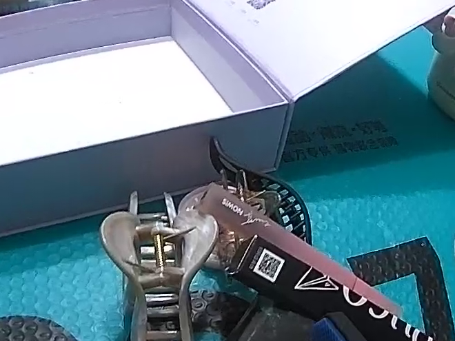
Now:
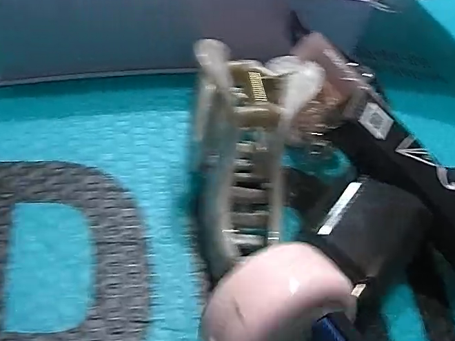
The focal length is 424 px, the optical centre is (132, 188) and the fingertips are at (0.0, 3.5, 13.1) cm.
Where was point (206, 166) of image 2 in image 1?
[131, 313]
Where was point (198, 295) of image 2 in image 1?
out of view
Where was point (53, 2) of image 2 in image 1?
out of view
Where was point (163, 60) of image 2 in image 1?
[101, 202]
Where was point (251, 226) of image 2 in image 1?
out of view
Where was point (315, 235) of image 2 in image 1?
out of view
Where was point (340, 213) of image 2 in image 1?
out of view
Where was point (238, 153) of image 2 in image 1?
[148, 310]
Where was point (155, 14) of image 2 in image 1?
[87, 169]
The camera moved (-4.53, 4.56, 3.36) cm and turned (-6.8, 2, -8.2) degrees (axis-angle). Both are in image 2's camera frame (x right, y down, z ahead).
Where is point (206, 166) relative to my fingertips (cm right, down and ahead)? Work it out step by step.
Same point in image 1: (131, 313)
Lens distortion: small
Without the rotation = (131, 313) rotated by (6.8, -2, 8.2) degrees = (103, 258)
Parallax in x = 103 − 206 = -103 px
Pixels from centre = 103 − 132 = -29 px
Depth = (focal length × move right − pixels from centre × move ahead) ÷ parallax = (424 × (-4.53) − (-29) × 3.36) ÷ (-103) = (-1920.72 − (-97.44)) ÷ (-103) = -1823.28 ÷ (-103) = 17.7 cm
Right of the camera = (x − centre x) × depth ÷ focal length = (206 − 132) × 17.7 ÷ 424 = 3.1 cm
Down from the camera = (y − centre y) × depth ÷ focal length = (166 − 188) × 17.7 ÷ 424 = -0.9 cm
From the fingertips = (right, down, depth) − fingertips = (3.1, -0.9, 17.7) − (0.0, 3.5, 13.1) = (3.1, -4.4, 4.6) cm
Between the fingers? no
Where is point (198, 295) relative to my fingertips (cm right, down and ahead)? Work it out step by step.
Same point in image 1: out of view, so can't triangulate
Estimated depth ≈ 15.5 cm
Right of the camera = (x − centre x) × depth ÷ focal length = (198 − 132) × 15.5 ÷ 424 = 2.4 cm
Down from the camera = (y − centre y) × depth ÷ focal length = (295 − 188) × 15.5 ÷ 424 = 3.9 cm
From the fingertips = (right, down, depth) − fingertips = (2.4, 3.9, 15.5) − (0.0, 3.5, 13.1) = (2.4, 0.4, 2.4) cm
Between the fingers? no
